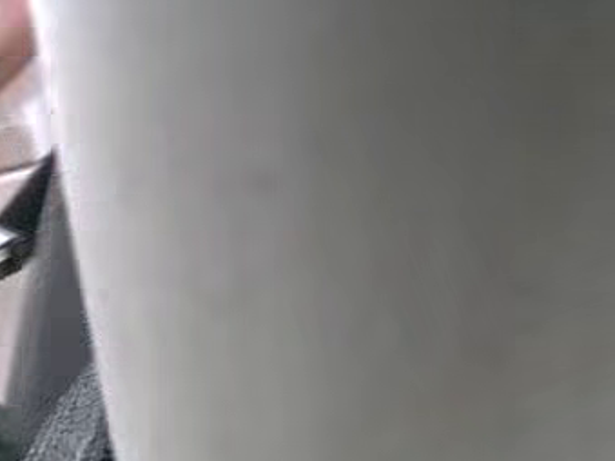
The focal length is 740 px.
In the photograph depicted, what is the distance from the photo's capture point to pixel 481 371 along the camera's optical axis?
2.01 inches

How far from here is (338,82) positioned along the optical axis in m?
0.043

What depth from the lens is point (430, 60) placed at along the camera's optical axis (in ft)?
0.137

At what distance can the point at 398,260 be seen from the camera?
0.048 meters

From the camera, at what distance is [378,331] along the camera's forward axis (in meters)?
0.050

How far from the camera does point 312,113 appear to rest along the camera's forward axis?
44 millimetres

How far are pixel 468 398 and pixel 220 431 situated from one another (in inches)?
0.74

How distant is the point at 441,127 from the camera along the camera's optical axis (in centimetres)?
4.4

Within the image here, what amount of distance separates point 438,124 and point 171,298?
2.3 cm

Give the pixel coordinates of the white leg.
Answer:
[429, 202]

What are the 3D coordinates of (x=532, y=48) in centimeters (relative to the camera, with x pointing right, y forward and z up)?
(1.3, 4.1, 1.0)

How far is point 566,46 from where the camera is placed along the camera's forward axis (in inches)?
1.62

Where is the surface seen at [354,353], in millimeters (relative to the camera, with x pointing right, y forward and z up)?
(3, 51, -8)

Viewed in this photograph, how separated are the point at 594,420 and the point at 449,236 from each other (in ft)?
0.061
